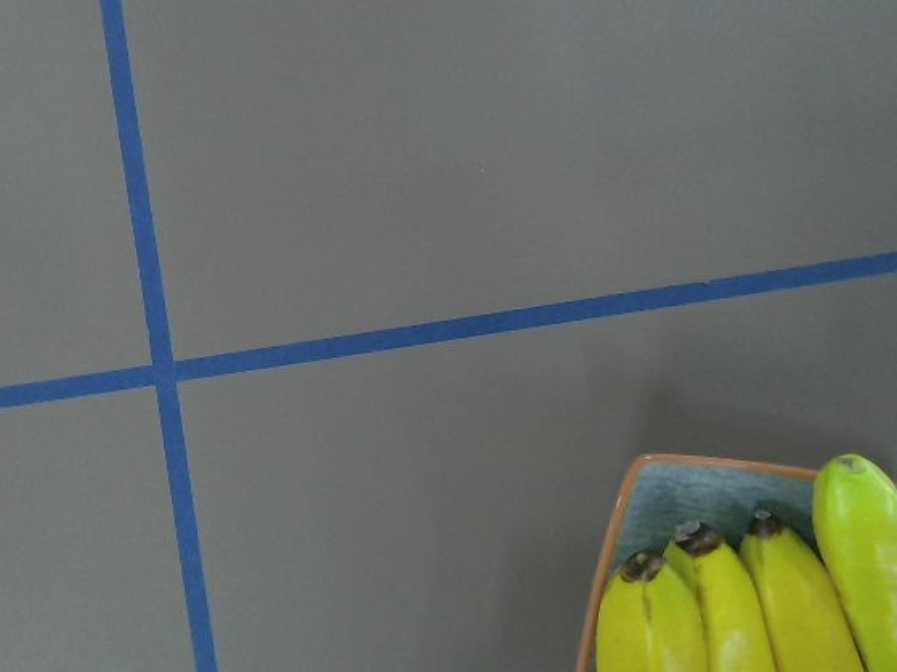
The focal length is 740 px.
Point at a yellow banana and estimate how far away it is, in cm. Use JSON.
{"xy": [806, 619], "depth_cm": 29.6}
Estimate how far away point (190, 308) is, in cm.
36.1
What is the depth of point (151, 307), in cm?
36.0
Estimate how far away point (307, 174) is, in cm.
36.4
